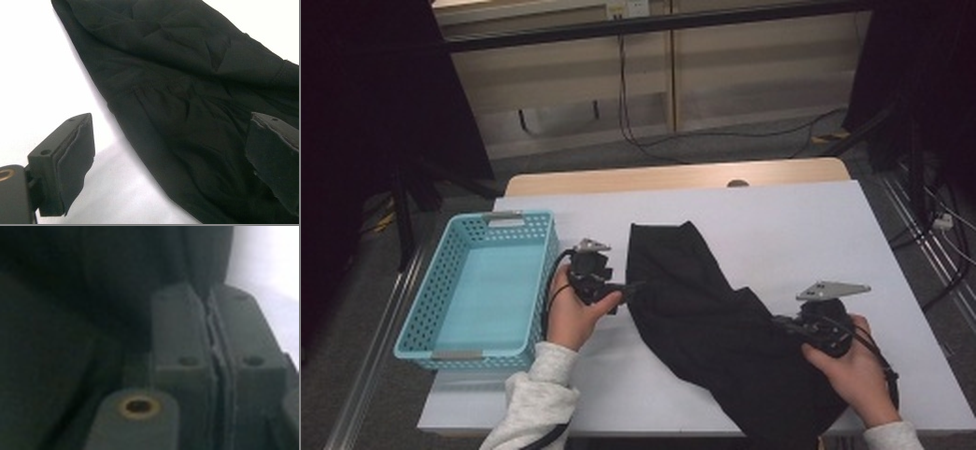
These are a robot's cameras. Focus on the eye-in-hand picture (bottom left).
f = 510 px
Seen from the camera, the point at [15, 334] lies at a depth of 13.2 cm.
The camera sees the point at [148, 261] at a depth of 12.4 cm.
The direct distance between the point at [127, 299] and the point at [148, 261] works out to 1.1 cm.
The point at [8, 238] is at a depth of 14.3 cm.
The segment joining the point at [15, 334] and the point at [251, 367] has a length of 7.6 cm.
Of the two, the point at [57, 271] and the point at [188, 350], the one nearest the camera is the point at [188, 350].
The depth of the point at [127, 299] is 12.6 cm.
